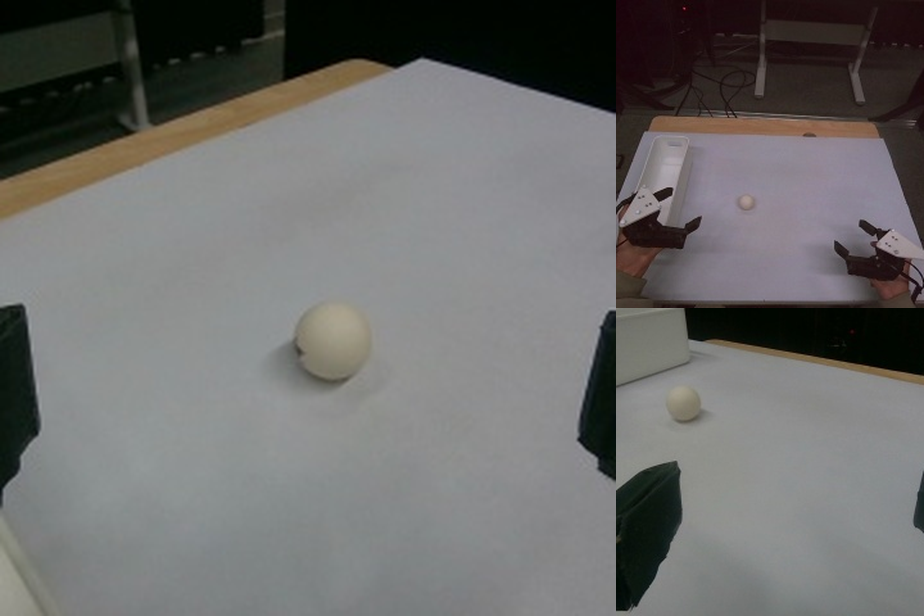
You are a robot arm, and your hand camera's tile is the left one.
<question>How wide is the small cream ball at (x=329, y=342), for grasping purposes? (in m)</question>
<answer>I'd estimate 0.038 meters.</answer>
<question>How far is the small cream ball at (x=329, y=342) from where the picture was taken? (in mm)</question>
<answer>It's about 272 millimeters away.</answer>
